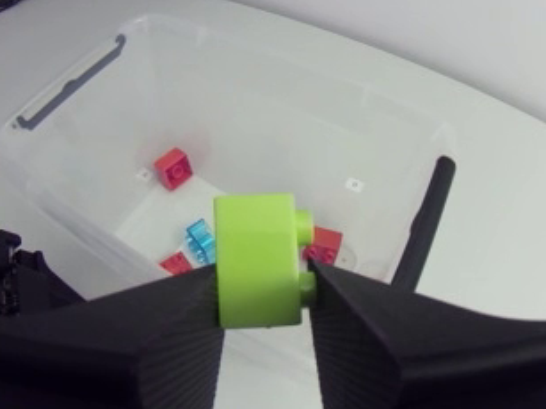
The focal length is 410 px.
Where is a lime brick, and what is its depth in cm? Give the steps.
Pixel: (260, 256)
Edges: (263, 194), (268, 326)
Span in the image = sqrt((268 - 263)^2 + (326 - 194)^2) = 132 px
True span ≈ 3.2 cm
Depth = focal length * true span / span in the image = 410 * 3.2 / 132 = 9.9 cm
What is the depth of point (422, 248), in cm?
19.2
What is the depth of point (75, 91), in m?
0.294
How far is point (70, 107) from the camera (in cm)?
29.5
